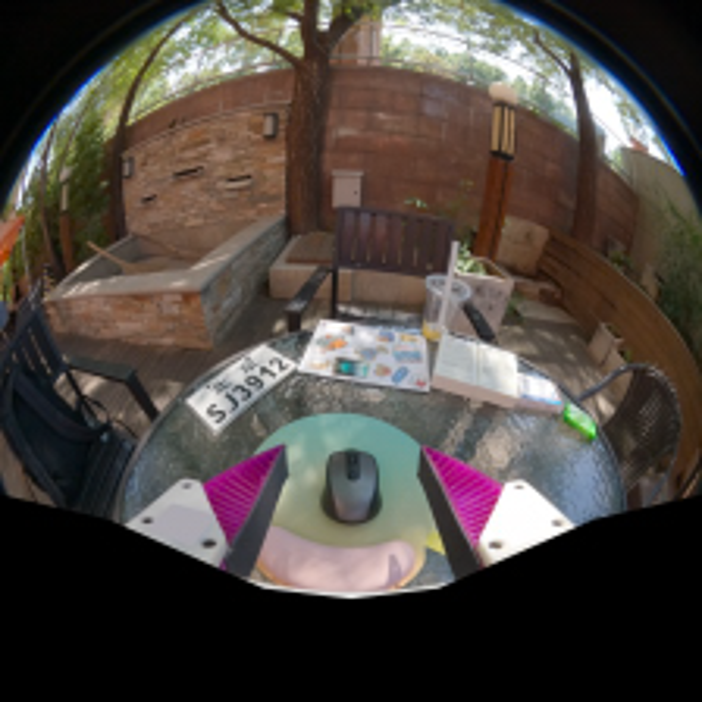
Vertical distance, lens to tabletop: 301 mm
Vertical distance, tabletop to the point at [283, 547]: 17 mm
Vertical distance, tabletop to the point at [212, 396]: 0 mm
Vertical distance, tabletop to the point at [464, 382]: 27 mm
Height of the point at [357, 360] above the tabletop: 0 mm
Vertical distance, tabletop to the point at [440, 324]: 43 mm
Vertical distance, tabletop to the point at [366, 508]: 34 mm
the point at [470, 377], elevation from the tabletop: 29 mm
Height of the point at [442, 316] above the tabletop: 63 mm
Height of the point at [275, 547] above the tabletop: 16 mm
